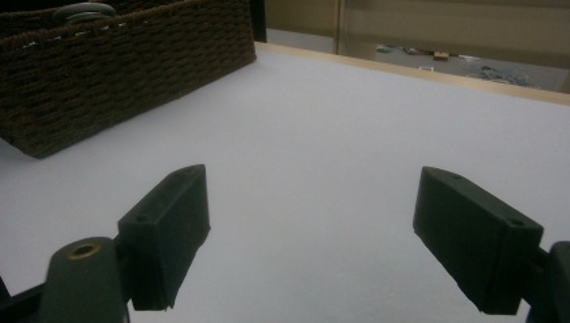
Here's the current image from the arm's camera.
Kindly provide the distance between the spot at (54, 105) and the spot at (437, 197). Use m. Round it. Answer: roughly 0.39 m
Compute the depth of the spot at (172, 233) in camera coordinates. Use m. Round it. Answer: It's about 0.07 m away.
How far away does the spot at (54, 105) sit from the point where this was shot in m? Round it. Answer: The depth is 0.33 m.
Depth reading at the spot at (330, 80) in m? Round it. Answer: The depth is 0.46 m.
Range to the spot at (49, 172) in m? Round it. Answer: 0.31 m, roughly.
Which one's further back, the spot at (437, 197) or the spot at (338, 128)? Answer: That's the spot at (338, 128).
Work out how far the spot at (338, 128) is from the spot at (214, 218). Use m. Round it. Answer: I'd say 0.18 m.
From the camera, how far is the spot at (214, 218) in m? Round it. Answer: 0.25 m.
